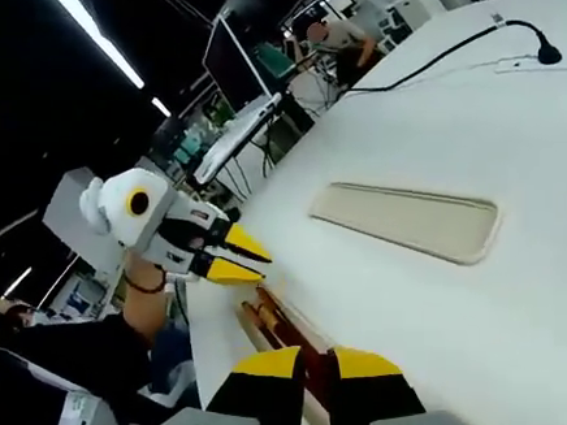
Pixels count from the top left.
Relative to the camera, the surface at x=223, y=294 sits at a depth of 0.40 m.
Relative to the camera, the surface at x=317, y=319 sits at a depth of 0.23 m.
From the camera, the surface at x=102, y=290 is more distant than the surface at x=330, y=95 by 1.63 m.
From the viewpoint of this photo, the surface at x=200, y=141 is 4.08 m away.
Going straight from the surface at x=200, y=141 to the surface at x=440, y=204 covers 4.28 m.
